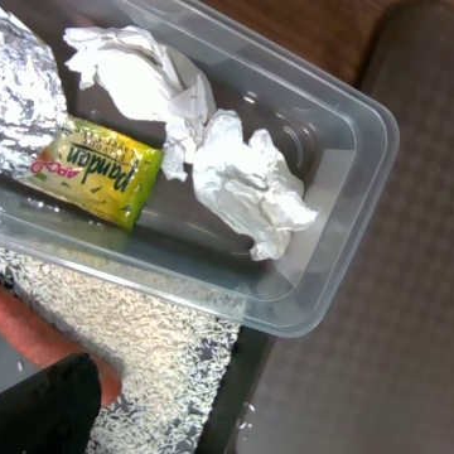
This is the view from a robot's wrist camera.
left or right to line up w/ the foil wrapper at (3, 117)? Left
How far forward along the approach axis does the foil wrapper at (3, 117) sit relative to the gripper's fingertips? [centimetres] ~17.3 cm
